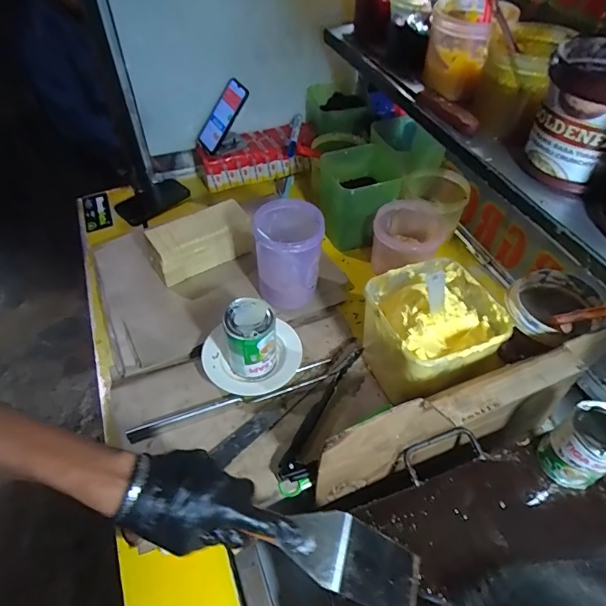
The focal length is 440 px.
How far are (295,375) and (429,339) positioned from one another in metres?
0.209

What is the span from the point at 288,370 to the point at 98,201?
65.1 cm

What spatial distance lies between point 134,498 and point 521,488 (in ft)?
1.578

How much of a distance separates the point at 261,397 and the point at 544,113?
0.502 m

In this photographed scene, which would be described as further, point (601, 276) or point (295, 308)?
point (295, 308)

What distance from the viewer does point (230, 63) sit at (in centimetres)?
80.1

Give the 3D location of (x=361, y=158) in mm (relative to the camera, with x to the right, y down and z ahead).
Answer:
(113, -278, 844)

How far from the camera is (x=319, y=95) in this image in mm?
975

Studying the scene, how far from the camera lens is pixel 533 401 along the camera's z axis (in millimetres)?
671

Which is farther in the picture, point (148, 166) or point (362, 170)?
point (148, 166)

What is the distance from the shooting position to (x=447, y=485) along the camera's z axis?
0.574 meters

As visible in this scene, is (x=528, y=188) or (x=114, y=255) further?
(x=114, y=255)

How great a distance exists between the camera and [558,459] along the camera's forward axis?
561mm

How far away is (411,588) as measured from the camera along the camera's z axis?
49.9 centimetres

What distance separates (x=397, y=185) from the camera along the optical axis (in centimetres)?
77.6

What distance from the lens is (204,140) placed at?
95.9cm

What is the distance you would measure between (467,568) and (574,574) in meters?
0.124

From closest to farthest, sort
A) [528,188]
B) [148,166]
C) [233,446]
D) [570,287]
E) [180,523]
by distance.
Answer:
[180,523], [528,188], [233,446], [570,287], [148,166]

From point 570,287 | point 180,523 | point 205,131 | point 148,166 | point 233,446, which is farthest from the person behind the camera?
point 148,166

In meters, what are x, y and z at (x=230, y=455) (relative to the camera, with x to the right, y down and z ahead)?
(-0.096, 0.201, 0.577)

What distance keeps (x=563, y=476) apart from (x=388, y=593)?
0.906ft

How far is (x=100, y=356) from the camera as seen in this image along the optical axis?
28.20 inches

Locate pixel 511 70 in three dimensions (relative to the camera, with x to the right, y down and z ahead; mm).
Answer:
(254, -284, 535)
